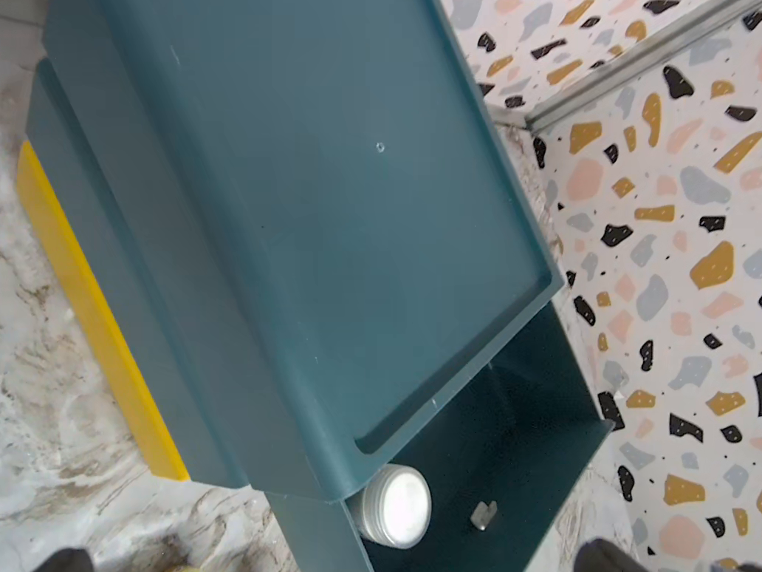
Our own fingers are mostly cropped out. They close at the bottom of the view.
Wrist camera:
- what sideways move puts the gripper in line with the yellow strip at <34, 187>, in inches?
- Left 6.9 in.
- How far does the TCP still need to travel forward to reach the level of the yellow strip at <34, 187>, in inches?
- 8.7 in.
